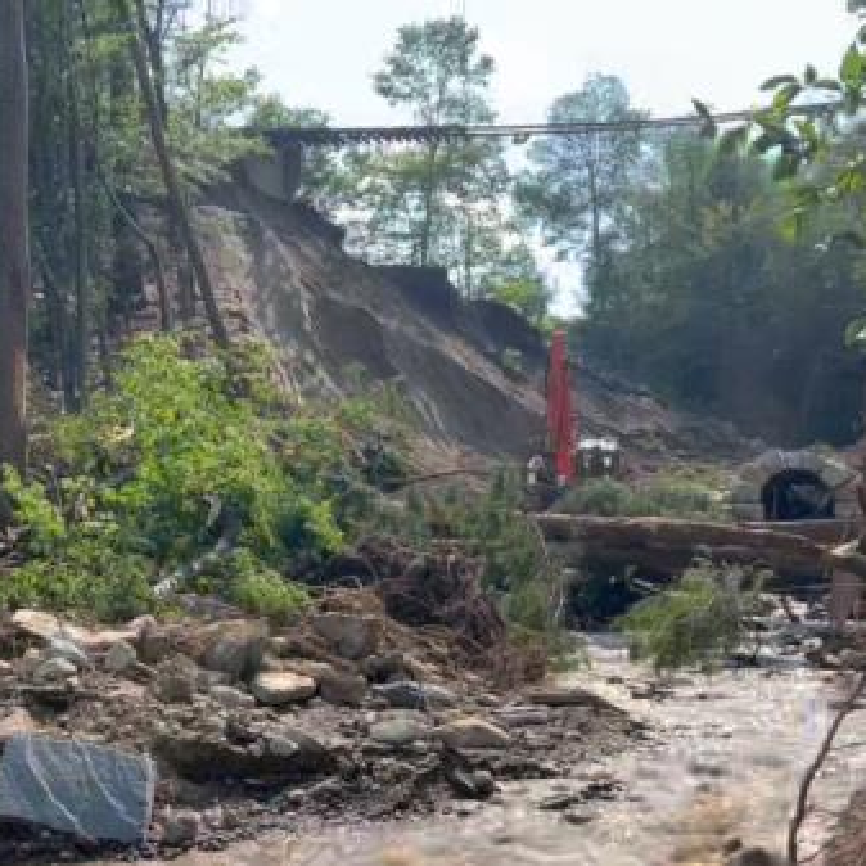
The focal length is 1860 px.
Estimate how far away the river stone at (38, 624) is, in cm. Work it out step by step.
Edges: (11, 614), (61, 631)
Actual size ≈ 27.0 cm
Apparent size = sqrt((61 - 11)^2 + (631 - 614)^2) = 53 px
Distance from the camera = focal length * actual size / apparent size = 1860 * 27.0 / 53 = 947.5 cm
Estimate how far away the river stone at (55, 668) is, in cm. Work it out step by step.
Edges: (31, 671), (79, 671)
Actual size ≈ 22.2 cm
Apparent size = 79 - 31 = 48 px
Distance from the camera = focal length * actual size / apparent size = 1860 * 22.2 / 48 = 860.2 cm
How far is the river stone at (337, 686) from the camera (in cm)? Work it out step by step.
Edges: (314, 678), (367, 692)
Actual size ≈ 27.9 cm
Apparent size = sqrt((367 - 314)^2 + (692 - 678)^2) = 55 px
Distance from the camera = focal length * actual size / apparent size = 1860 * 27.9 / 55 = 943.5 cm
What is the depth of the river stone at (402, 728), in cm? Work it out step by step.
Edges: (367, 728), (429, 728)
Actual size ≈ 28.9 cm
Apparent size = 429 - 367 = 62 px
Distance from the camera = focal length * actual size / apparent size = 1860 * 28.9 / 62 = 867.0 cm
